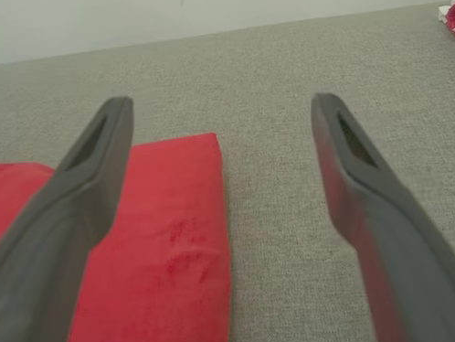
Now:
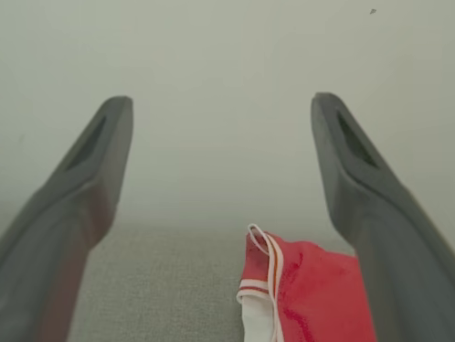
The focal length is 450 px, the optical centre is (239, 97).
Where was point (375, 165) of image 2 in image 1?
on the gripper
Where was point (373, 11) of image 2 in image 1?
out of view
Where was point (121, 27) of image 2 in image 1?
out of view
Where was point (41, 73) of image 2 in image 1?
out of view
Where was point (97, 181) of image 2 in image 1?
on the gripper
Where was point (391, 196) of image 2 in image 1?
on the gripper
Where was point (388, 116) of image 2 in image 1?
out of view
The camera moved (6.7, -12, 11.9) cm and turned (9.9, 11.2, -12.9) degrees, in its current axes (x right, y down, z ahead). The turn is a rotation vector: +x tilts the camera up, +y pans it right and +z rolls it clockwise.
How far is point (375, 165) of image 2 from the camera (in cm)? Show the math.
Match in image 1: it moves with the camera, so can't triangulate
Depth ≈ 9.0 cm
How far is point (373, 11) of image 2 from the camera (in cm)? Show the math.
Match in image 1: out of view, so can't triangulate
Depth ≈ 50.5 cm
